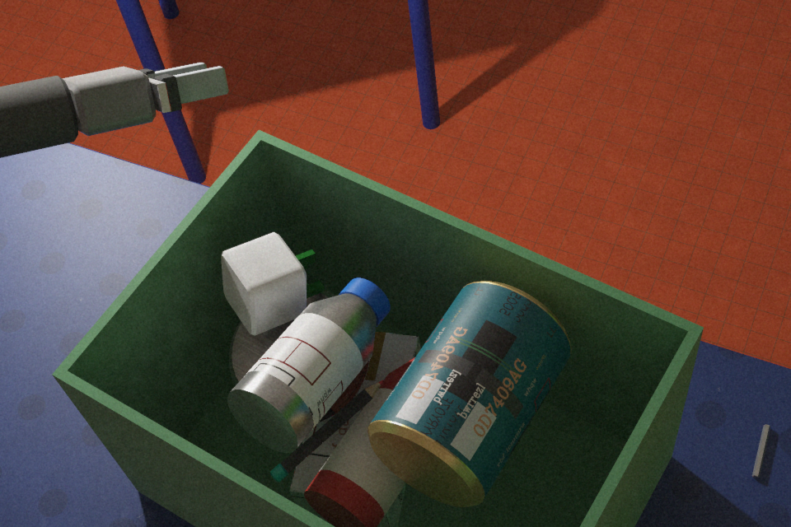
### Give the depth of the pencil near (325, 432) relative to the camera.
Depth: 26.8 in.

### how far away is point (260, 300) from the camera in this shot
It's roughly 26.8 in from the lens.

### Taking depth into account, what's the distance between the can near (470, 393) and point (182, 126)?
Looks like 46.3 in.

### please estimate depth for the bottle near (309, 366)
Maybe 25.0 in.

### How far is point (259, 187) to the plug near (267, 282)?
Estimated: 3.7 in.

### Estimate the camera's range to the can near (470, 393).
That's 24.1 in.

### The plug near (267, 282) is how far from the camera?
Approximately 26.7 in.

